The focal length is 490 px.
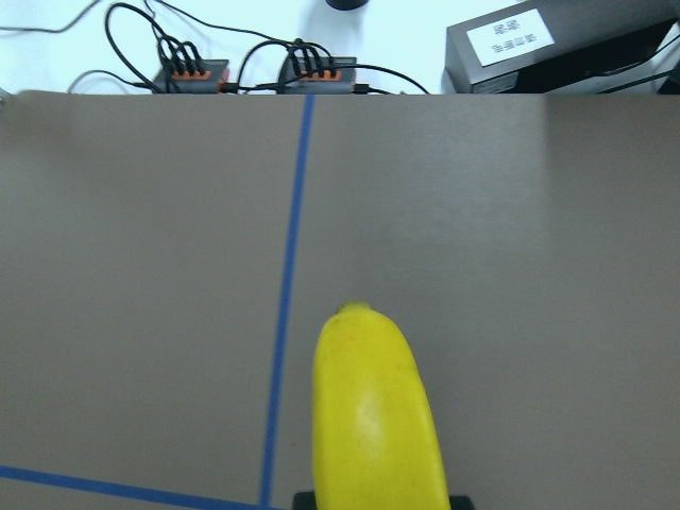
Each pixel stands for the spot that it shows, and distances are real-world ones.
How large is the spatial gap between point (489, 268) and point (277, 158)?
0.767ft

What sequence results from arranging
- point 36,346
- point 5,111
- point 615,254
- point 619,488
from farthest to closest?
point 5,111 > point 36,346 > point 615,254 > point 619,488

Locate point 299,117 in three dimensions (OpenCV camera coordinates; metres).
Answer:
(-0.043, -0.141, 0.508)

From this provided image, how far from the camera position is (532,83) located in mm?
548

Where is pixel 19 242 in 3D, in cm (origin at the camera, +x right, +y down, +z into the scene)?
(-34.4, -1.1, 52.5)

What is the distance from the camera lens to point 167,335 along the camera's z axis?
46.9cm

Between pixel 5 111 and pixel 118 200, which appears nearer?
pixel 118 200

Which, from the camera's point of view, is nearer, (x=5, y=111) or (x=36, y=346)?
(x=36, y=346)

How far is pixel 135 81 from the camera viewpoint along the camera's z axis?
69.1cm

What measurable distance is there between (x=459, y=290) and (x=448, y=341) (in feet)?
0.15

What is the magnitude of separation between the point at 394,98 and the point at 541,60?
6.61 inches

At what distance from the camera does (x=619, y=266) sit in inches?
16.49

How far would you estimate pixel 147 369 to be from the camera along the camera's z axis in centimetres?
46.4

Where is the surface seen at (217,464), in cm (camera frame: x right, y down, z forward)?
(-10.8, 18.6, 43.0)

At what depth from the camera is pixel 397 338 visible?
0.16 m

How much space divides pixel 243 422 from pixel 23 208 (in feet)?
1.12

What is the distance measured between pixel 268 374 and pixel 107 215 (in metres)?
0.24

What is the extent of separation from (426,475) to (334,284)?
333 millimetres

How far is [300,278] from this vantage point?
463 mm

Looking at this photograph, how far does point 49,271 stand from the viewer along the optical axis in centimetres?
51.0

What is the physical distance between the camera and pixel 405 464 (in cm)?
12.6

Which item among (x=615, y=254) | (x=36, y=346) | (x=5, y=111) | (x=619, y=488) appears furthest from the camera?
(x=5, y=111)

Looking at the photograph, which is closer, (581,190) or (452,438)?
(452,438)
